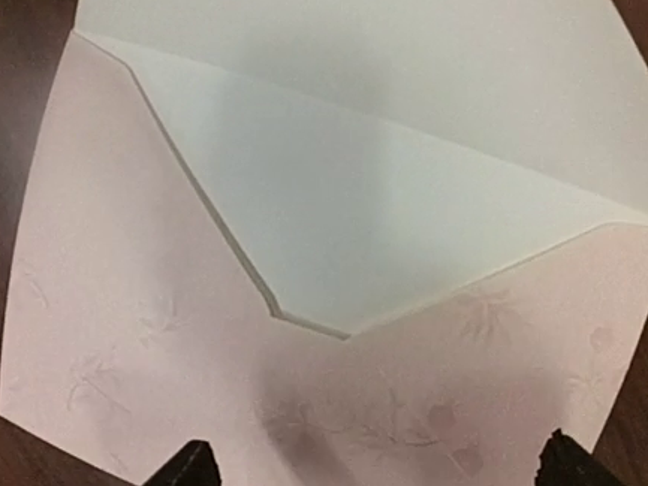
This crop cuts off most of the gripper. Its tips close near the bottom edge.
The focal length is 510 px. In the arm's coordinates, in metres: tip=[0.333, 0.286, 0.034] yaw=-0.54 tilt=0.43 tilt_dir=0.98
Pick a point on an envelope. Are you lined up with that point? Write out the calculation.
Envelope: pixel (358, 180)
Going straight down, the gripper lands at: (376, 425)
Error right in the image ≈ -0.004 m
Error up in the image ≈ 0.059 m
Image right, in the arm's axes = (cos(yaw), sin(yaw)) = (cos(-0.54), sin(-0.54)) = (0.858, -0.514)
Image up, in the arm's axes = (-sin(yaw), cos(yaw)) = (0.514, 0.858)
Move = error right * image right + error up * image up = -0.004 * (0.858, -0.514) + 0.059 * (0.514, 0.858) = (0.027, 0.053) m
Goal = tip + move = (0.333, 0.286) + (0.027, 0.053) = (0.360, 0.339) m
Distance to move = sqrt(0.027^2 + 0.053^2) = 0.059 m
Lined up (within 0.02 m)? 0.059 >= 0.02, so no
